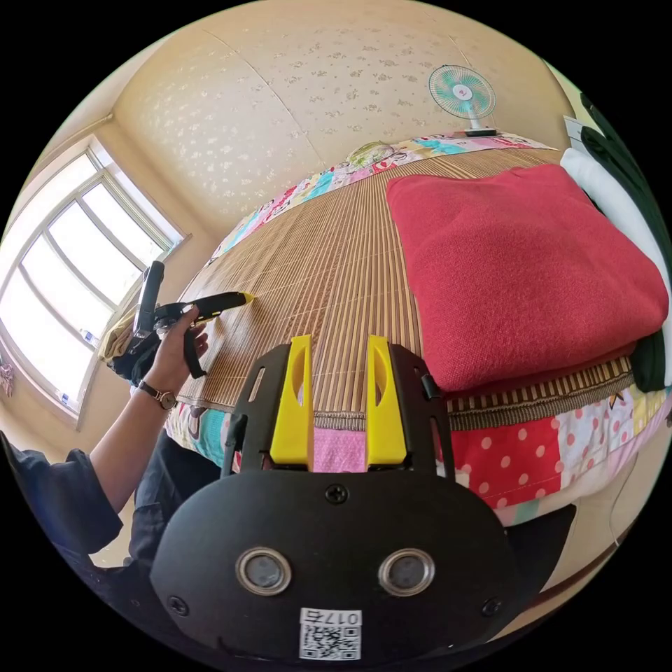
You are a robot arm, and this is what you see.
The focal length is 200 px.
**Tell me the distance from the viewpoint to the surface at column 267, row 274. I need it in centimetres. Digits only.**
47.8

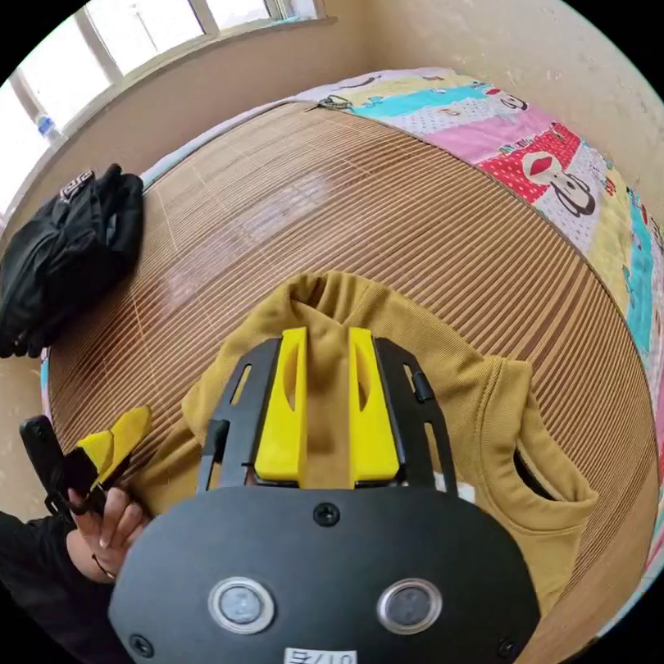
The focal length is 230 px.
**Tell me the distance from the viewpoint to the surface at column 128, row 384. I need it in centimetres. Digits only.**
19.9

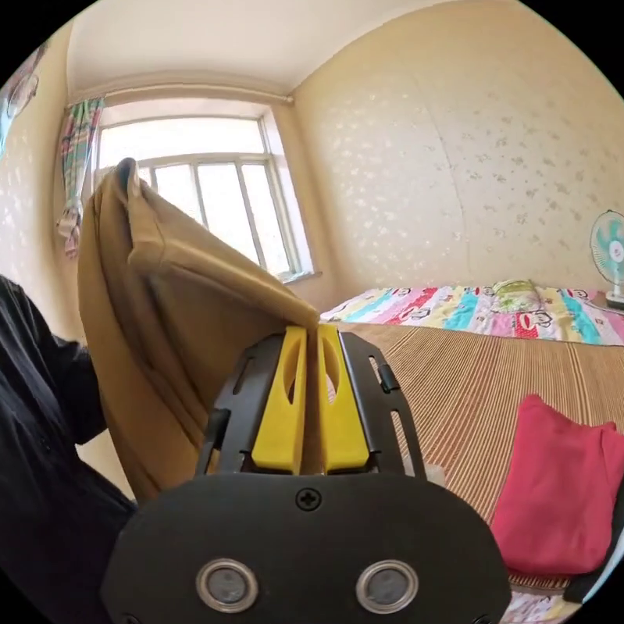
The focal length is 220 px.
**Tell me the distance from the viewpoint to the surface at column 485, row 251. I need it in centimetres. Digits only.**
135.1

